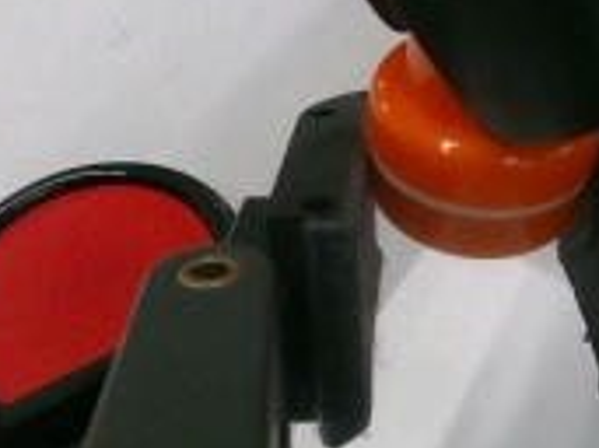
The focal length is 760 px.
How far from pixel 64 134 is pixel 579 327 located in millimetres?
140

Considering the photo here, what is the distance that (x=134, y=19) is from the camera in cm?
23.4

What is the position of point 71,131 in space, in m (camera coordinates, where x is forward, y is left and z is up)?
(0.211, 0.058, 0.024)

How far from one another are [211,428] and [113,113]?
6.54 inches

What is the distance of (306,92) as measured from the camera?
0.686 ft

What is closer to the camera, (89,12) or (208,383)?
(208,383)

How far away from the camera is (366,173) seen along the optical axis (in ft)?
0.314

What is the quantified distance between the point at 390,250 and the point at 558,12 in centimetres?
11.3

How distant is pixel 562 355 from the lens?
0.156 metres

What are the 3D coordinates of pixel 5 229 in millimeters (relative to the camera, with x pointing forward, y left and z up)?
(180, 64, -1)

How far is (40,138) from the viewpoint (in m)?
0.212

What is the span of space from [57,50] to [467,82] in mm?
177

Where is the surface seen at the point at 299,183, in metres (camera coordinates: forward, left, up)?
(0.090, 0.000, 0.005)

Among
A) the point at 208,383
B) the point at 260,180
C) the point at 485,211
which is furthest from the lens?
the point at 260,180

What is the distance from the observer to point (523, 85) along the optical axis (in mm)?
75

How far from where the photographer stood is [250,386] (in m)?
0.063

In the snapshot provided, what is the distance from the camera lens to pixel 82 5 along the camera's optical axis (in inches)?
9.46

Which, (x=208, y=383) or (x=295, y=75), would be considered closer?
(x=208, y=383)

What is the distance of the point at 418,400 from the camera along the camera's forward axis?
6.13 inches

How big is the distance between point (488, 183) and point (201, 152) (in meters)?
0.126

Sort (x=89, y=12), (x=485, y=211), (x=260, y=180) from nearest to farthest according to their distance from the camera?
(x=485, y=211) < (x=260, y=180) < (x=89, y=12)

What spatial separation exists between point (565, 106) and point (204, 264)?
4.1cm

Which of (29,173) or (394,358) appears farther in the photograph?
(29,173)
